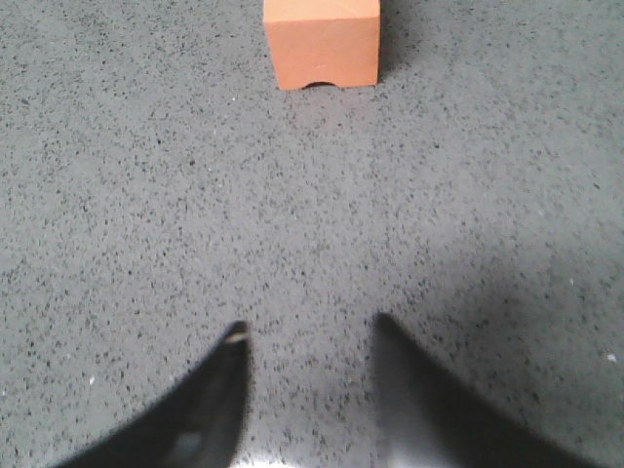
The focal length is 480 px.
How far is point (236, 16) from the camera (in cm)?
33.4
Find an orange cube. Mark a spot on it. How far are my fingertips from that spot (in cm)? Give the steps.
Where the fingertips would meet: at (318, 353), depth ≈ 11.7 cm
Orange cube: at (324, 41), depth ≈ 26.6 cm
Forward = object depth − fingertip depth = 26.6 − 11.7 = 14.9 cm
Right of the fingertips ≈ 0.4 cm
Down from the fingertips ≈ -13.3 cm
Distance = √(forward² + right² + down²) = √(14.9² + 0.4² + (-13.3)²) = 20.0 cm
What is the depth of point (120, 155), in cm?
30.0
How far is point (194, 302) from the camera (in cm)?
26.1
